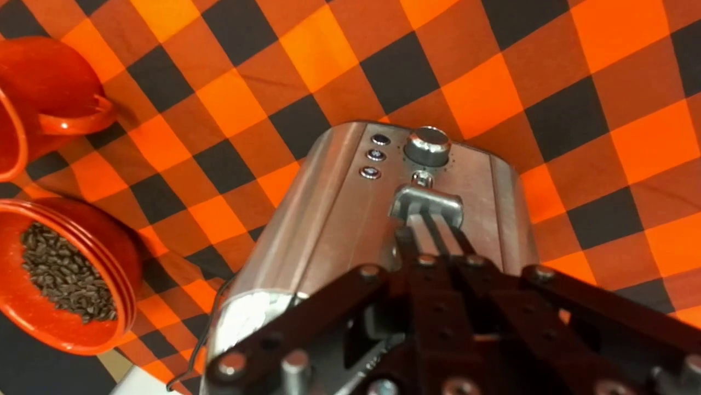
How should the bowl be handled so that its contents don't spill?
Keep it level and move slowly.

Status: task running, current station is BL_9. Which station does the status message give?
The status message gives station BL_9.

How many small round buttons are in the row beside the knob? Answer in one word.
Three

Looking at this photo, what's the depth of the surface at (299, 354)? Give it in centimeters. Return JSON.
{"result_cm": 8.9}

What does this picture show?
A gripper reaches over a silver toaster on an orange and black checked cloth, with a red mug and a red bowl of dark beans or pellets to the left.

